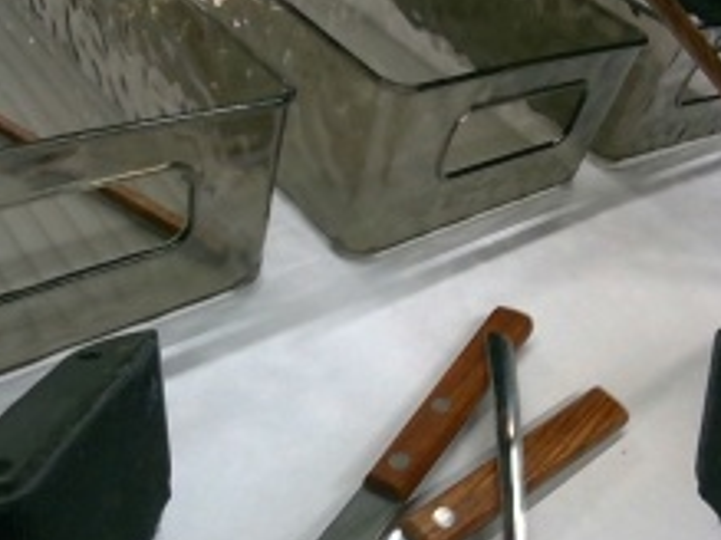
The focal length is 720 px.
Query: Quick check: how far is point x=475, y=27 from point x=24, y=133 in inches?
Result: 9.1
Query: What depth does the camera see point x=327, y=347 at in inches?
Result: 9.7
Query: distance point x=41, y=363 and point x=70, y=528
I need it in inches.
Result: 6.4
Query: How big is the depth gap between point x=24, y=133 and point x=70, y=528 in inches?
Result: 8.6
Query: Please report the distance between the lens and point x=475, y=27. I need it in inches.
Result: 15.3
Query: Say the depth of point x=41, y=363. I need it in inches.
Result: 8.5
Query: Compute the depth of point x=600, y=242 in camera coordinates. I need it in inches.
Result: 13.0
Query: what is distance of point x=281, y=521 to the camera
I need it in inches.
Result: 7.7
